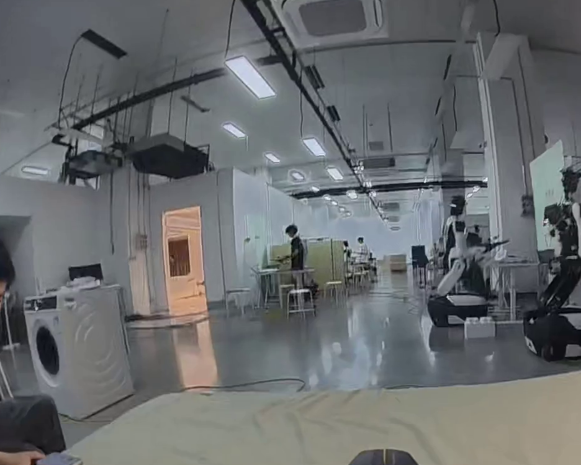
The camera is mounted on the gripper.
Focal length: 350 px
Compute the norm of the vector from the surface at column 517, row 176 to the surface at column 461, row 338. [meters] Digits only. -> 3.55
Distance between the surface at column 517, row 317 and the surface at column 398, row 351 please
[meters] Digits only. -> 1.65
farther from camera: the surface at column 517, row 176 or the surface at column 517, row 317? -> surface at column 517, row 176
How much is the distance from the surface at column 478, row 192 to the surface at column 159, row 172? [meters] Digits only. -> 6.72
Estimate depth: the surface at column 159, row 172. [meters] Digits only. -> 7.35
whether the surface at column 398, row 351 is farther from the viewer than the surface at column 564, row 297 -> Yes.
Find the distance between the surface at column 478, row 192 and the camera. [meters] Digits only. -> 6.63
